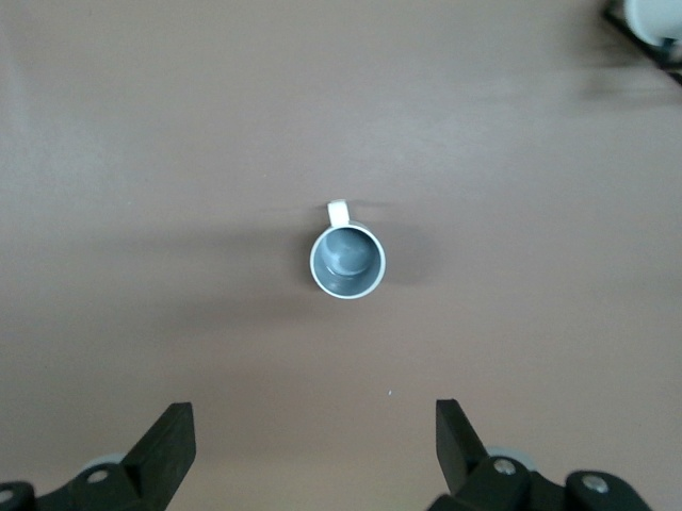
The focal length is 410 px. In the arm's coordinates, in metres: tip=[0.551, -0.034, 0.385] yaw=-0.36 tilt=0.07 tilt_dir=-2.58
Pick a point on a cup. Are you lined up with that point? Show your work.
Cup: at (346, 254)
Spot straight below the gripper: (345, 252)
Gap right in the picture: about 0.002 m
Gap up in the picture: about -0.002 m
Picture right, in the arm's axes = (cos(yaw), sin(yaw)) = (cos(-0.36), sin(-0.36)) = (0.936, -0.352)
Picture up, in the arm's axes = (-sin(yaw), cos(yaw)) = (0.352, 0.936)
Move = gap right * picture right + gap up * picture up = 0.002 * (0.936, -0.352) + (-0.002) * (0.352, 0.936) = (0.001, -0.003) m
Target = tip + move = (0.551, -0.034) + (0.001, -0.003) = (0.552, -0.037) m
Length of the move = sqrt(0.001^2 + (-0.003)^2) = 0.003 m
Lined up (within 0.02 m)? 0.003 < 0.02, so yes
